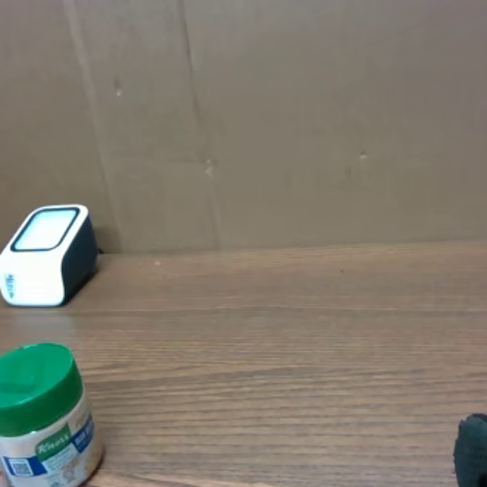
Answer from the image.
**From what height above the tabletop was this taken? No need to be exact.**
258 millimeters

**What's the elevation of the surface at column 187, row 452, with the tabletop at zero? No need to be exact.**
0 millimeters

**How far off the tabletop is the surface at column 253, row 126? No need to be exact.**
161 millimeters

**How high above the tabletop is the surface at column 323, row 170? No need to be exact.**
101 millimeters

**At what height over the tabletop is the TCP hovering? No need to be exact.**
187 millimeters

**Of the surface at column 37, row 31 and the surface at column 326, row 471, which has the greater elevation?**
The surface at column 37, row 31

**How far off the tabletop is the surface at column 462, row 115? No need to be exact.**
151 millimeters

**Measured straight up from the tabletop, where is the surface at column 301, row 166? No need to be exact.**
107 millimeters

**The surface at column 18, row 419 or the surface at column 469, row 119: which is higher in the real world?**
The surface at column 469, row 119

